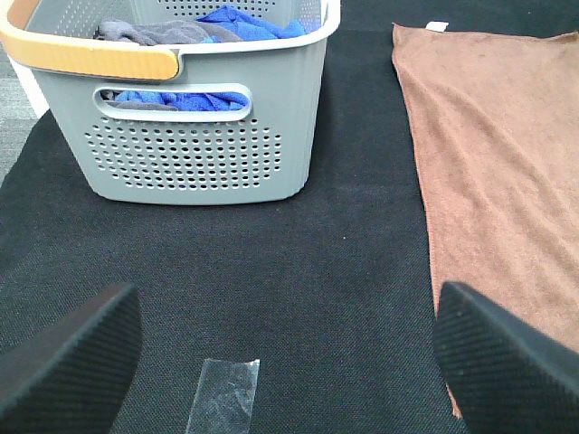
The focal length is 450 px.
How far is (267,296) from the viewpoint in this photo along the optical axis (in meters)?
0.383

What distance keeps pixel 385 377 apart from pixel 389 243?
0.127 m

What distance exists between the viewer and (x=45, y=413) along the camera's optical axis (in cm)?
7.5

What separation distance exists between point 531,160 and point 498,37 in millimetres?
262

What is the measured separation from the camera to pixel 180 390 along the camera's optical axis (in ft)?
1.082

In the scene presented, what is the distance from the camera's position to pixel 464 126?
533 mm

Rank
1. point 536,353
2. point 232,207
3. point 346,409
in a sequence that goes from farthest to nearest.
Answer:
point 232,207
point 346,409
point 536,353

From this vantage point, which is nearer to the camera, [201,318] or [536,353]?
[536,353]

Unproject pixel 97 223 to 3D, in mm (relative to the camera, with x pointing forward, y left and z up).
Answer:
(432, 183, -26)

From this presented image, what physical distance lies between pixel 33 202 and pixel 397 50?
0.504m

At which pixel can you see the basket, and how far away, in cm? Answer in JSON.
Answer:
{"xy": [194, 135], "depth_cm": 37.8}

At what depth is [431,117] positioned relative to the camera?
1.798 feet

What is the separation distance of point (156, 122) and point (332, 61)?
0.337m

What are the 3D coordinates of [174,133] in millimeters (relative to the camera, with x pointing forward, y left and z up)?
(376, 96, 54)

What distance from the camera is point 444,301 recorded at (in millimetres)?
115

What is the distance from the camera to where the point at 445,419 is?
31.9cm

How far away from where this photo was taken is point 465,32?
2.237ft
